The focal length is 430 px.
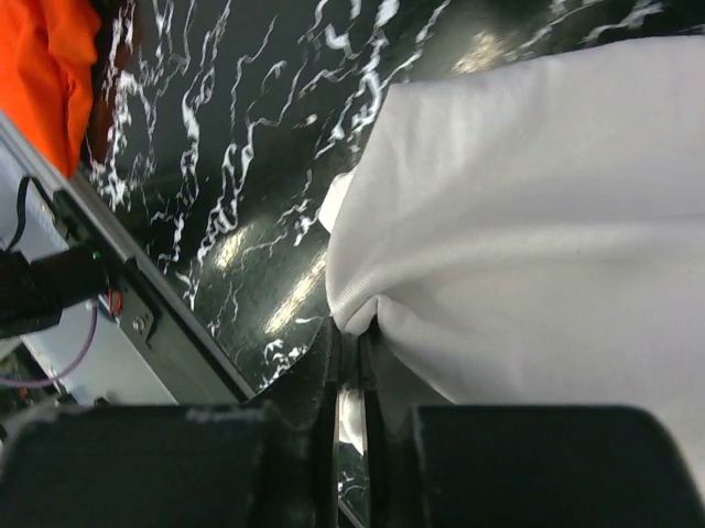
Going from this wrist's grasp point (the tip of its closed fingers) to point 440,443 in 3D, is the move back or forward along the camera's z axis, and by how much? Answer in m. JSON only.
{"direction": "back", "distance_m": 0.111}

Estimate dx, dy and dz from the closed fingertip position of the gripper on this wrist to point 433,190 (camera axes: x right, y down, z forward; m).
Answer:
(0.030, -0.049, 0.012)

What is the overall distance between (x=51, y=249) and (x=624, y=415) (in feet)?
2.26

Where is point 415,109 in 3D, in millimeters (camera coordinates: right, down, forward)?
(23, -62, 166)

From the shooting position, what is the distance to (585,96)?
156 millimetres

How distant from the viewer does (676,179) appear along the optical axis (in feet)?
0.51

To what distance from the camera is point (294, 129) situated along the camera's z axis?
0.907 feet

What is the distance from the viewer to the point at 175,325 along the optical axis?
0.47 meters

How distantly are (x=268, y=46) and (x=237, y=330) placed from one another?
0.809ft

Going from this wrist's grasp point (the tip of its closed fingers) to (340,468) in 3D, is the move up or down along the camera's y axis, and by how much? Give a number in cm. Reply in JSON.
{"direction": "down", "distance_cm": 16.2}

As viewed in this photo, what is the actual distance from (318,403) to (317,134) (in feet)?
0.72

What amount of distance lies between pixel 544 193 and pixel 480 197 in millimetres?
24

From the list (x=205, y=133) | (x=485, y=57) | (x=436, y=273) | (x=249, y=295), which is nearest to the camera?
(x=436, y=273)

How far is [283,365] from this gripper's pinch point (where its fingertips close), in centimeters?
25.0

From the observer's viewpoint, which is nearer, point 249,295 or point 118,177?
point 249,295

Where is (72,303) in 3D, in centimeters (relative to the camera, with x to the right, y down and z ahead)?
(-30.9, 3.7, 46.4)

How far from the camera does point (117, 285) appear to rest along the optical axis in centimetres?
49.3

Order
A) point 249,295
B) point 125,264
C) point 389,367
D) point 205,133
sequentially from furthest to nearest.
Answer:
point 125,264
point 249,295
point 205,133
point 389,367

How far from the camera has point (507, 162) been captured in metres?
0.16

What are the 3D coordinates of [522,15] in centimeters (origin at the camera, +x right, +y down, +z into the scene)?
(7.1, -10.9, 18.3)

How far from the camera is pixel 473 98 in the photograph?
0.16m

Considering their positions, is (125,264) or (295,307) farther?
(125,264)

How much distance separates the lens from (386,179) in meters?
0.16

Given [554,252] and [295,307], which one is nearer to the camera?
[554,252]

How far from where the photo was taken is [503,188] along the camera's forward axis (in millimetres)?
162

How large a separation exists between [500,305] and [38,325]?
46.4 cm

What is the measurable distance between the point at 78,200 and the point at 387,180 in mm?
470
